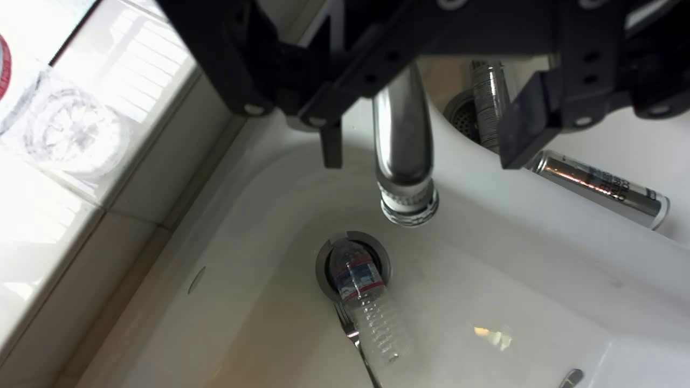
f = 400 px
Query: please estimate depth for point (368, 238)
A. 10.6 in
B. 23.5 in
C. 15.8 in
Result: C
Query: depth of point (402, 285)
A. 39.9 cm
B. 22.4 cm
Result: A
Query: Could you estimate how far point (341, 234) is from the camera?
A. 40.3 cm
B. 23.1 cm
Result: A
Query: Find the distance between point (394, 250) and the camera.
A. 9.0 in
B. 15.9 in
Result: B
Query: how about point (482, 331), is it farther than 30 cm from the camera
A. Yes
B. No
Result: A
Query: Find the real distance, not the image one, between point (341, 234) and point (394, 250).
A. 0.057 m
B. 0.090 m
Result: A
